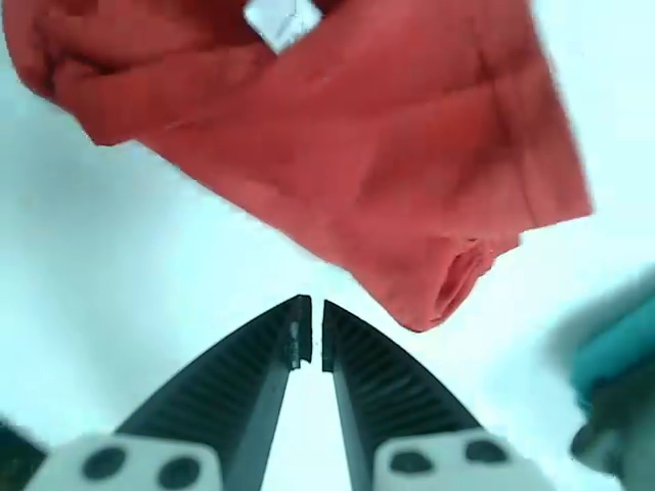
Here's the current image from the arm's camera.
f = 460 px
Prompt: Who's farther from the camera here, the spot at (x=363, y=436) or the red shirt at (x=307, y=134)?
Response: the red shirt at (x=307, y=134)

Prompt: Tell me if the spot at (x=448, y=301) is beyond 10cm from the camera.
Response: yes

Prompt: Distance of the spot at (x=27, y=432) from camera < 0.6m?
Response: yes

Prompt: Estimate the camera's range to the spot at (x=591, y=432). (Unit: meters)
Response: ~0.199m

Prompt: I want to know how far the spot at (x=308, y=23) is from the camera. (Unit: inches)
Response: ~6.5in

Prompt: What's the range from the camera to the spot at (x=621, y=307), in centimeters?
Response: ~21.4cm

